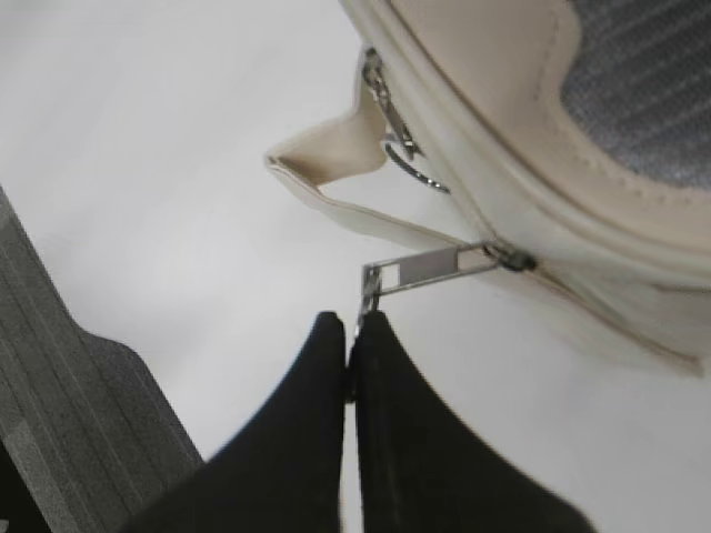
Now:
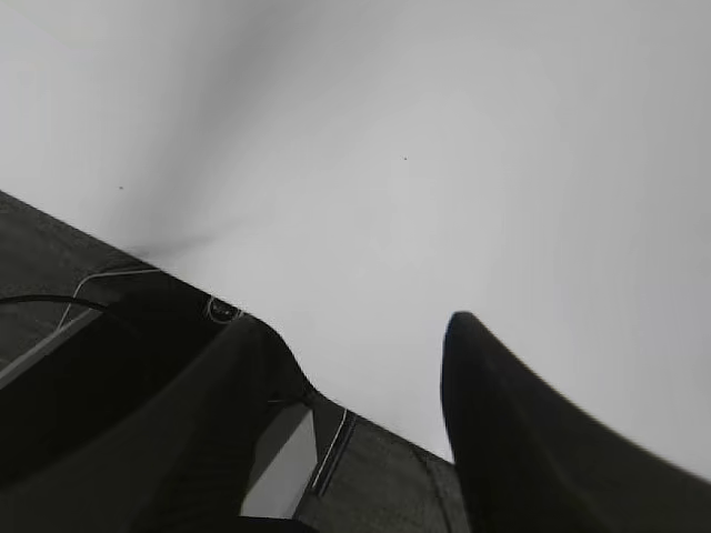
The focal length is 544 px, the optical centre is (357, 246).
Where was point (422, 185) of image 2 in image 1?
out of view
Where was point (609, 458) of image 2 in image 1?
on the gripper
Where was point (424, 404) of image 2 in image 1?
out of view
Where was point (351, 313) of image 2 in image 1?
out of view
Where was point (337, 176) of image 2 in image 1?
out of view
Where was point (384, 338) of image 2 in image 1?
out of view
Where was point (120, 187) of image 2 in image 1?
out of view
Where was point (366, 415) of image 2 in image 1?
out of view
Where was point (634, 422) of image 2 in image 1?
out of view
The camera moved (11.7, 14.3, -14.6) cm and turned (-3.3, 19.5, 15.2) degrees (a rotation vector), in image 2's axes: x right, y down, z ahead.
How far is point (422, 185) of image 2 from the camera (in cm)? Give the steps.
Match in image 1: out of view, so can't triangulate
Estimated depth ≈ 34.2 cm
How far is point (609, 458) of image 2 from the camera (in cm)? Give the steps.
Match in image 1: it moves with the camera, so can't triangulate
Estimated depth ≈ 6.8 cm
